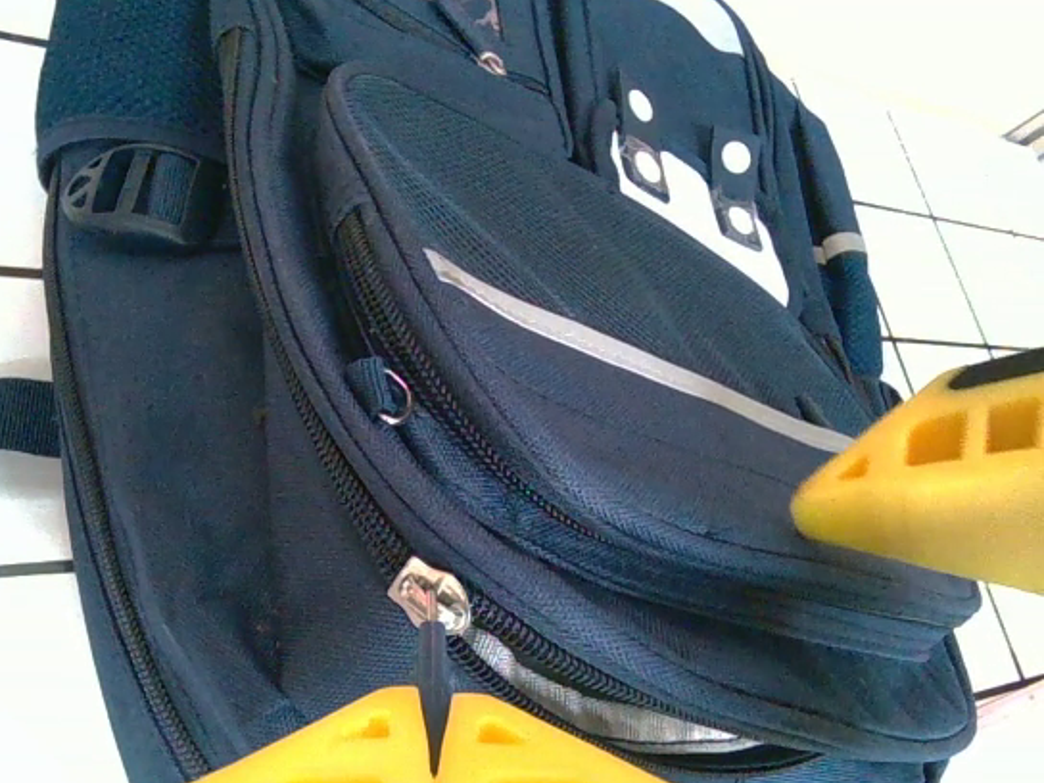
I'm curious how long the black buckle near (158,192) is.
0.041 metres
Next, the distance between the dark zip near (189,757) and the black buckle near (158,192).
0.151 metres
